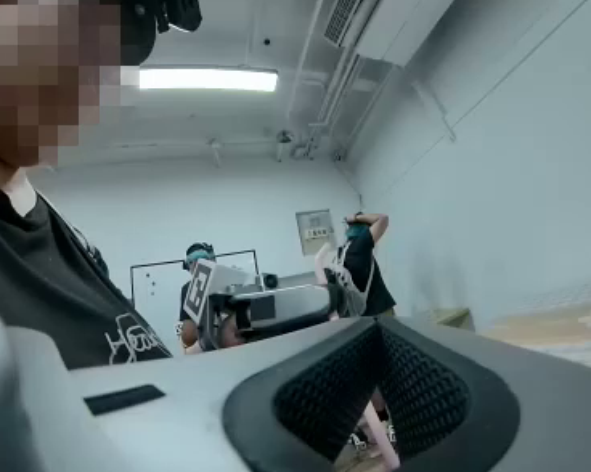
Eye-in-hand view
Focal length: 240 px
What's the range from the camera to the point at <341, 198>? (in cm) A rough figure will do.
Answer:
283cm
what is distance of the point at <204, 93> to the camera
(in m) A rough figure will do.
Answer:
2.18m
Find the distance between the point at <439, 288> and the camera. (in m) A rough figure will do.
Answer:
1.78m
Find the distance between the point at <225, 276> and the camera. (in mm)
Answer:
281mm
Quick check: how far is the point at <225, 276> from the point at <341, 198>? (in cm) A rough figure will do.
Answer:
266cm
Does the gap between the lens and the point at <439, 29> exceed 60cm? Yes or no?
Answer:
yes
